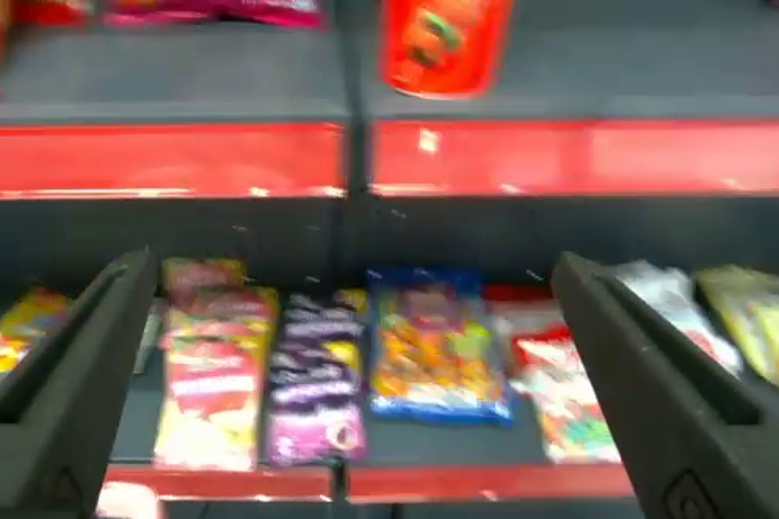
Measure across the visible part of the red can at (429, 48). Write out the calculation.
Physical size: about 6.3 cm
Endpoints: (387, 48), (500, 48)
Size in the image = 500 - 387 = 113 px
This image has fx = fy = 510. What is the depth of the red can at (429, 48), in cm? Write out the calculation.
Distance = focal length * physical size / size in the image = 510 * 6.3 / 113 = 28.4 cm
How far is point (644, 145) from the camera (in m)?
0.275
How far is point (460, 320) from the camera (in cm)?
66.4
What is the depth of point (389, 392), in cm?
59.1
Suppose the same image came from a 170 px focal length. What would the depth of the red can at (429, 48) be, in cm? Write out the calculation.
Distance = focal length * physical size / size in the image = 170 * 6.3 / 113 = 9.5 cm
